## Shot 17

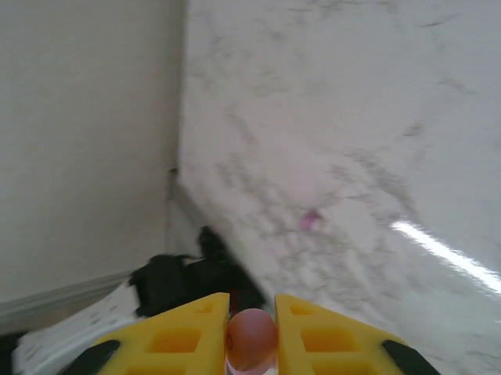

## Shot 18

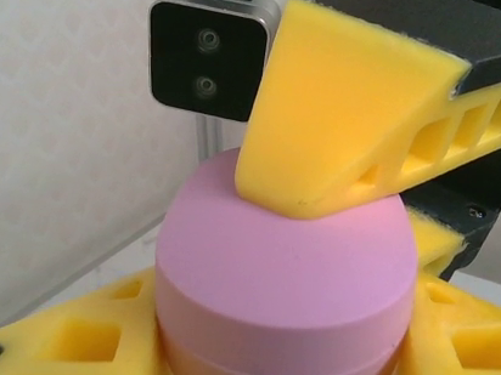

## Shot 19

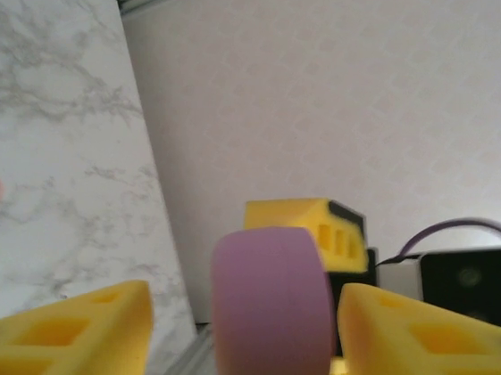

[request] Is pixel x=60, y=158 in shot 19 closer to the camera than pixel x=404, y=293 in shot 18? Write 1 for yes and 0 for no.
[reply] 0
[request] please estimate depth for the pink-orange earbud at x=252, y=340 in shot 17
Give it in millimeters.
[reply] around 81 millimeters
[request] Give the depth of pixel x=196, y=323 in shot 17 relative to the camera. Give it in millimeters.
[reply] around 71 millimeters
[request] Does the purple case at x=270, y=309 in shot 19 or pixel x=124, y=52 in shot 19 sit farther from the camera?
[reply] pixel x=124, y=52 in shot 19
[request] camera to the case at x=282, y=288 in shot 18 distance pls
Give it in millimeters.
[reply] around 63 millimeters
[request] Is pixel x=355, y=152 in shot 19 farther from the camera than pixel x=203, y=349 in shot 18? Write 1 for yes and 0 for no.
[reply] 1
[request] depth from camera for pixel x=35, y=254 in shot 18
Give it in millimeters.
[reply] around 654 millimeters
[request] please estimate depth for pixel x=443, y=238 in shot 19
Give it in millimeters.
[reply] around 643 millimeters
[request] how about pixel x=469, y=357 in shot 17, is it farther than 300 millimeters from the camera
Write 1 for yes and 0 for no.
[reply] 0
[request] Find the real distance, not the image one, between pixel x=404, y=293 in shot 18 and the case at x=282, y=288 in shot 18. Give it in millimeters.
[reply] around 16 millimeters
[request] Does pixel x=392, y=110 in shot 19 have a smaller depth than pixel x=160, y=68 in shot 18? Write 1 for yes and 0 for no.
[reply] 0
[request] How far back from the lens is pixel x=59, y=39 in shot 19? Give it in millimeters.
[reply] around 519 millimeters
